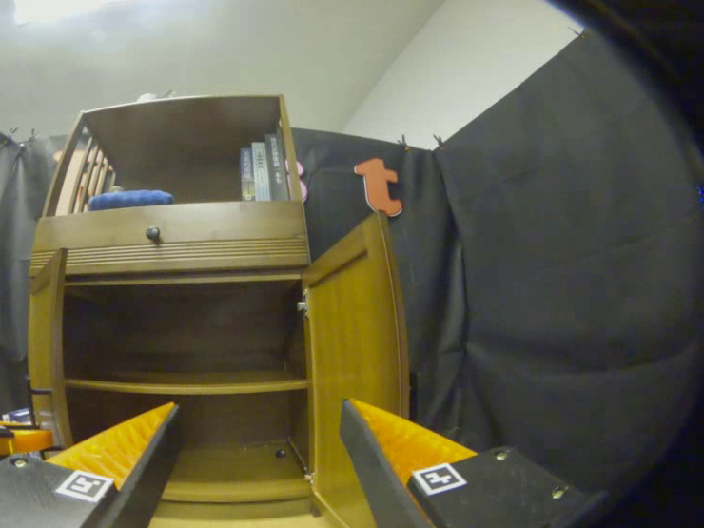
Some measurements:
- How much farther from the camera is pixel 422,162 than the shoe cabinet at 174,236, in centimetres? Reply in plain English.
- I'd say 89.7 cm.
- Camera distance of pixel 472,342, in centimetres? Reply in plain English.
- Around 109.1 cm.
- I'd like the distance from the camera to pixel 278,247. Use centimetres. Reply in plain English.
- 52.3 cm or so.
- I'm trying to tell which is farther from the camera, pixel 160,482 or pixel 400,411. Reply in plain English.
- The more distant is pixel 400,411.
- Tell me the distance from the viewpoint to pixel 456,187. Use centimetres. Reply in plain English.
- The depth is 127.6 cm.
- How far from the camera would you say pixel 440,335 is, in centimetres? Reply in plain English.
- Looks like 106.2 cm.
- Tell me the distance between pixel 278,247 and the shoe cabinet at 174,236. Use centimetres. Reply in plain English.
- My estimate is 18.8 cm.
